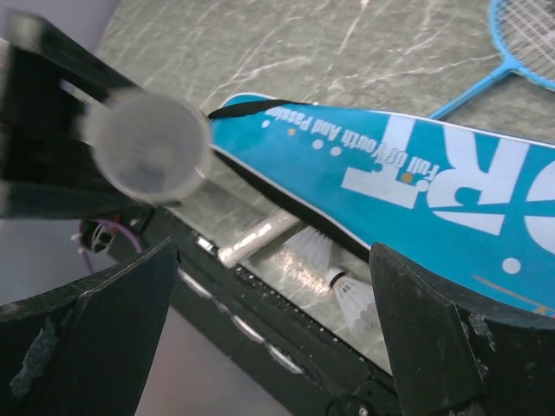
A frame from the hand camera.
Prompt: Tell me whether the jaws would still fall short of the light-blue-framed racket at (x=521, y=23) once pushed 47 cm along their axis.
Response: No.

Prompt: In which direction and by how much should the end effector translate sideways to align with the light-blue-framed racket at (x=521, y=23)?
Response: Right 27.7 cm.

